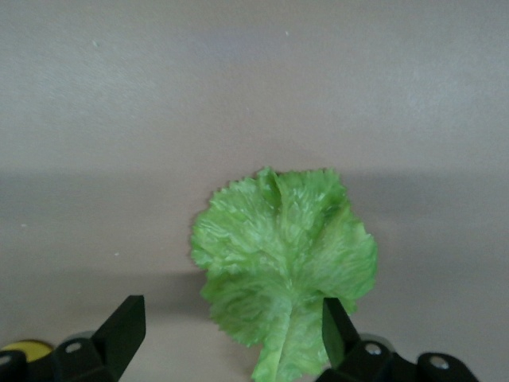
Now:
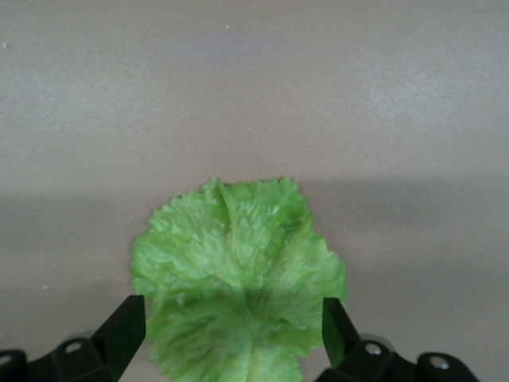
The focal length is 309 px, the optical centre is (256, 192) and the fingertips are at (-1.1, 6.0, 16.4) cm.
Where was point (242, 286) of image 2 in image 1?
[286, 261]
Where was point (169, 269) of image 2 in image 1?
[225, 243]
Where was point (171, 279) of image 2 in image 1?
[226, 252]
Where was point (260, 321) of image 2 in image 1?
[299, 292]
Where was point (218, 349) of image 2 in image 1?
[266, 312]
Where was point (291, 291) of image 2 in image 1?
[330, 266]
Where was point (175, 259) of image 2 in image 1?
[232, 234]
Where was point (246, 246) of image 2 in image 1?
[294, 226]
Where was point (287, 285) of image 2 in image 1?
[327, 261]
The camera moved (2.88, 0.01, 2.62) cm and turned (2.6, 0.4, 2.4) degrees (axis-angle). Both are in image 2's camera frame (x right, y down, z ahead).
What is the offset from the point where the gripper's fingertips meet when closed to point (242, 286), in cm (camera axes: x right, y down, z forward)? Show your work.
In image 1: (286, 261)
Lens distortion: small
Corrected for the turn = (286, 261) rotated by (-2.6, -0.4, -2.4) degrees = (287, 275)
Disparity in x = 287 - 242 = 45 px
Pixels from centre = 287 - 256 = 31 px
Depth = (focal length * move right - pixels from centre * move ahead) / disparity = (309 * 2.88 - 31 * 2.62) / 45 = (889.92 - 81.22) / 45 = 808.7 / 45 = 18.0 cm
Right of the camera = (x - centre x) * depth / focal length = (242 - 256) * 18.0 / 309 = -0.8 cm
Down from the camera = (y - centre y) * depth / focal length = (286 - 192) * 18.0 / 309 = 5.5 cm
From the fingertips = (right, down, depth) - fingertips = (-0.8, 5.5, 18.0) - (-1.1, 6.0, 16.4) = (0.3, -0.5, 1.6) cm
Would the fingertips close on that exact spot? no
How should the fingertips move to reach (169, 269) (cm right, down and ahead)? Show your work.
In image 1: (225, 243)
Lens distortion: small
Corrected for the turn = (225, 243) rotated by (-2.6, -0.4, -2.4) degrees = (225, 259)
Disparity in x = 225 - 169 = 56 px
Pixels from centre = 225 - 256 = -31 px
Depth = (focal length * move right - pixels from centre * move ahead) / disparity = (309 * 2.88 - (-31) * 2.62) / 56 = (889.92 - (-81.22)) / 56 = 971.14 / 56 = 17.3 cm
Right of the camera = (x - centre x) * depth / focal length = (169 - 256) * 17.3 / 309 = -4.9 cm
Down from the camera = (y - centre y) * depth / focal length = (269 - 192) * 17.3 / 309 = 4.3 cm
From the fingertips = (right, down, depth) - fingertips = (-4.9, 4.3, 17.3) - (-1.1, 6.0, 16.4) = (-3.8, -1.7, 0.9) cm
Would the fingertips close on that exact spot? maybe
